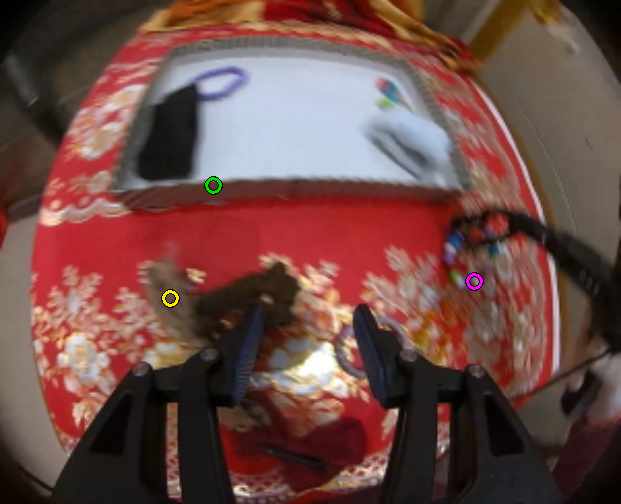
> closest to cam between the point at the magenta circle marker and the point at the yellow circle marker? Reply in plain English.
Depth-wise, of the point at the magenta circle marker and the point at the yellow circle marker, the nearer is the point at the yellow circle marker.
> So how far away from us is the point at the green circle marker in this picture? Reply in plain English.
In this image, the depth of the point at the green circle marker is roughly 153 mm.
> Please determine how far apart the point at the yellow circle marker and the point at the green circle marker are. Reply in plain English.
The vector from the point at the yellow circle marker to the point at the green circle marker has a length of 81 mm.
